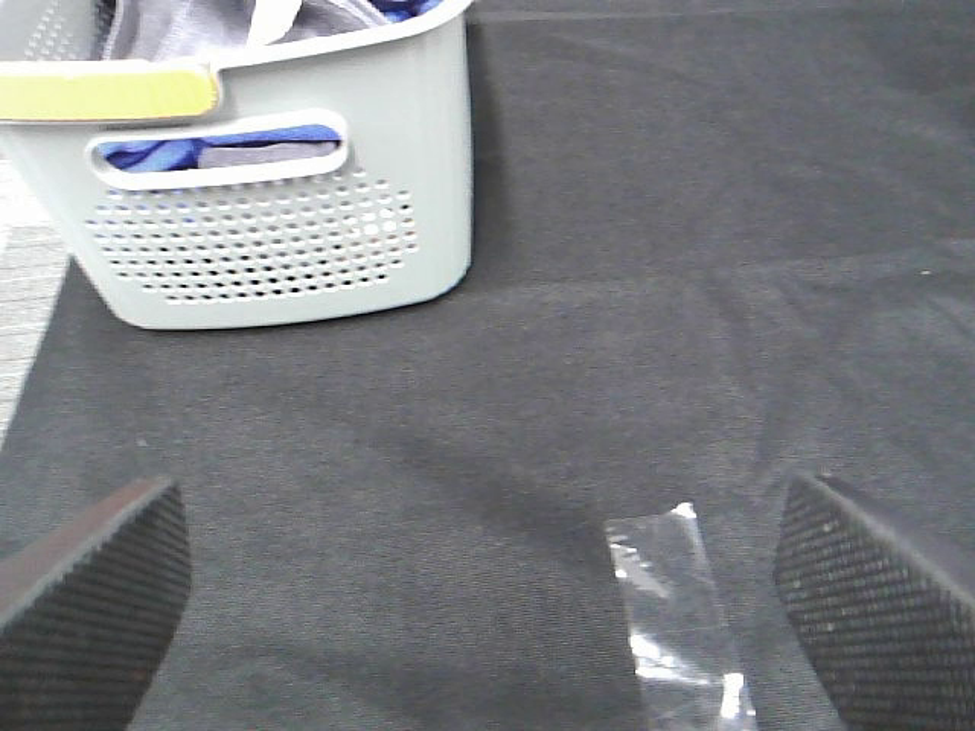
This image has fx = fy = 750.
Input: How far are the gripper fingertips from the basket at (276, 229), in centimetres?
Output: Around 32.4 cm
